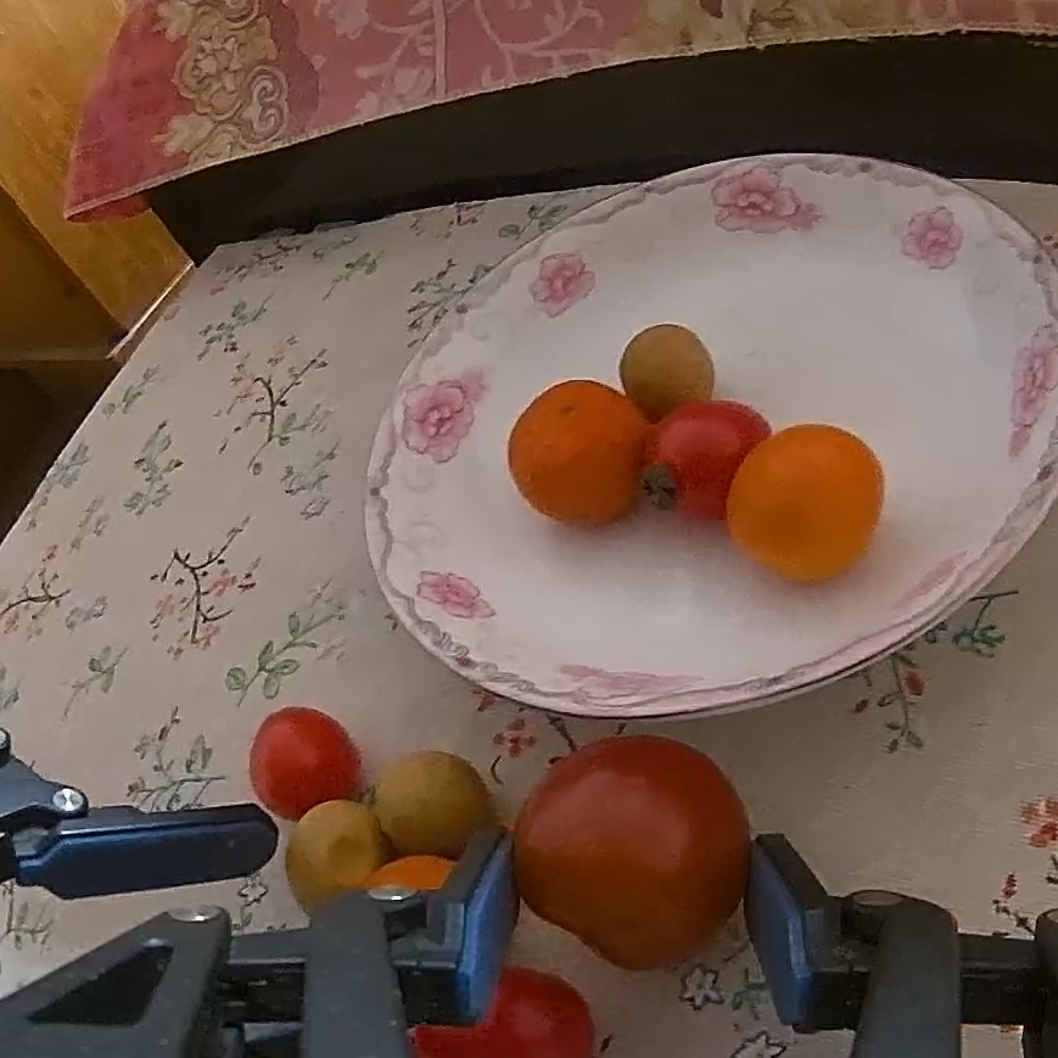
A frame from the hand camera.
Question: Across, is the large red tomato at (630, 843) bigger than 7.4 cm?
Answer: no

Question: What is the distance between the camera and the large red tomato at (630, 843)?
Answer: 12.9 cm

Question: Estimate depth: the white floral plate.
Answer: 23.1 cm

